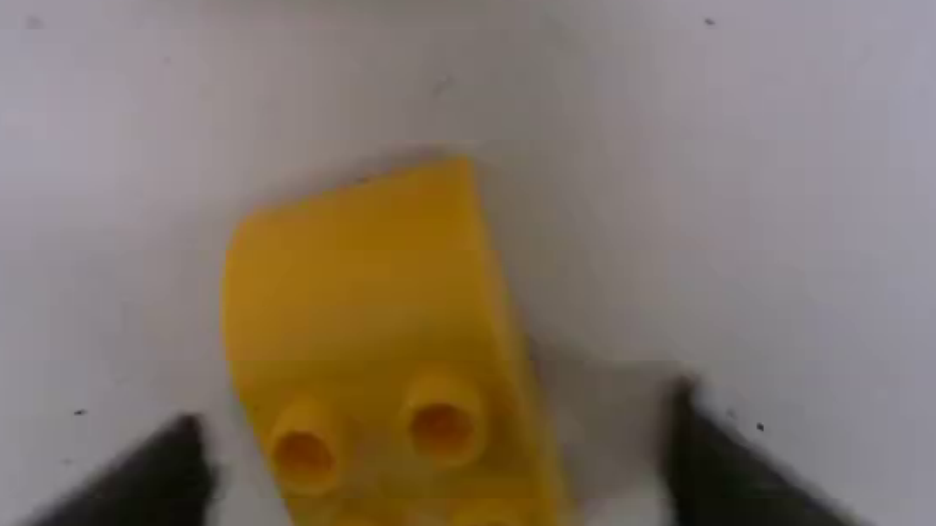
The Euclidean distance from the gripper fingertips to the yellow block @ (381, 371) is 2.8 centimeters.
